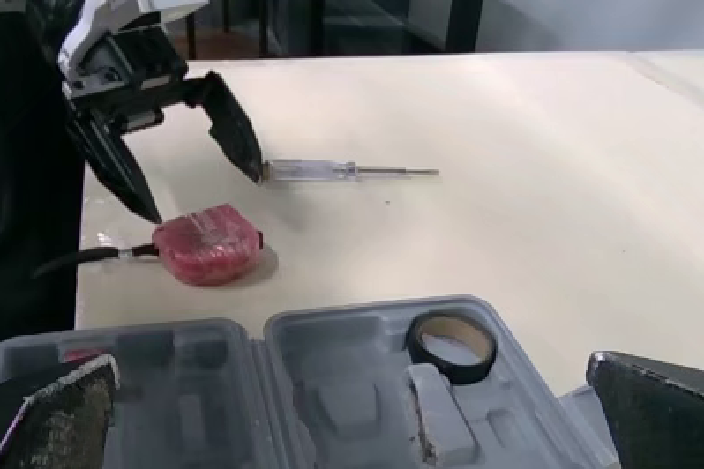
Prompt: Confirm or deny: the tape roll near <457, 344> is wider than 2 cm. True or false?
Response: True

Prompt: Can you tell me whether the screwdriver near <281, 168> or the tape roll near <457, 344> is closer to the camera?
Response: tape roll

